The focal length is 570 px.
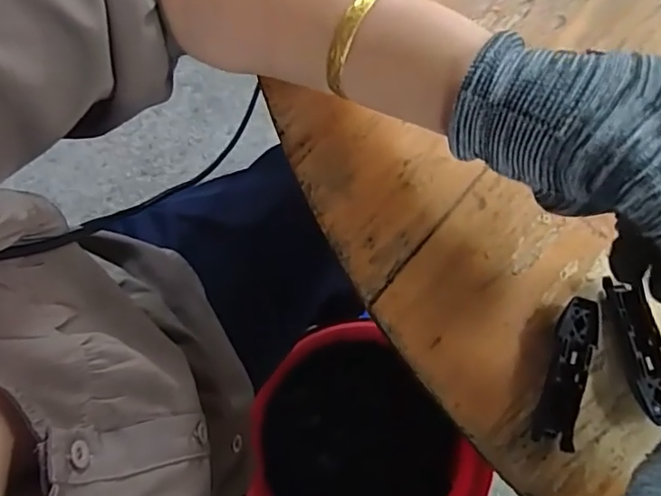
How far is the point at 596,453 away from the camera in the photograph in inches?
10.30

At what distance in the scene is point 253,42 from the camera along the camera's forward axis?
275 mm

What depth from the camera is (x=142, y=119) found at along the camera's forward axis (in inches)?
46.54

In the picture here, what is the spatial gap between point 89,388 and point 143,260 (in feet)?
0.805

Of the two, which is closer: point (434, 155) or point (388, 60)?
point (388, 60)

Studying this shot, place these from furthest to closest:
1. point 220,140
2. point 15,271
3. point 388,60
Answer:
point 220,140 → point 15,271 → point 388,60

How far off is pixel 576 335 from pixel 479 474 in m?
0.466

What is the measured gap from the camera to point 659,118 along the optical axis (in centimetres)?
19.1

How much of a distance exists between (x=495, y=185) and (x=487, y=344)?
0.081 m

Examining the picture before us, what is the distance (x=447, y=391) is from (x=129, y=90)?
0.217 m

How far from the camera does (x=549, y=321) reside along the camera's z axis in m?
0.277

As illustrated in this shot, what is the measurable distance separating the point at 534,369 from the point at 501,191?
90 mm

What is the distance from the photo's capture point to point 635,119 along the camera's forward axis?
18.9 cm

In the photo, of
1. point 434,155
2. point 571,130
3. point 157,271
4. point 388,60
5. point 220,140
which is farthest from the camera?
point 220,140

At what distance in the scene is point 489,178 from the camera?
11.52 inches

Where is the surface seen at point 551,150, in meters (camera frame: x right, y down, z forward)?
(0.077, -0.034, 0.198)

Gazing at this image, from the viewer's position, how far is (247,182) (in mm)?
572

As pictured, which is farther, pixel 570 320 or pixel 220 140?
pixel 220 140

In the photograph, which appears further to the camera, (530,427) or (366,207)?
(366,207)

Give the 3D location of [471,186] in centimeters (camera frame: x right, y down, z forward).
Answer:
(7.2, -3.1, 29.2)

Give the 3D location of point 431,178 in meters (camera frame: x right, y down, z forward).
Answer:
(0.053, -0.036, 0.297)

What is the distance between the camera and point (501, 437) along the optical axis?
0.870 ft

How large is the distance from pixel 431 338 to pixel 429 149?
9.9 cm
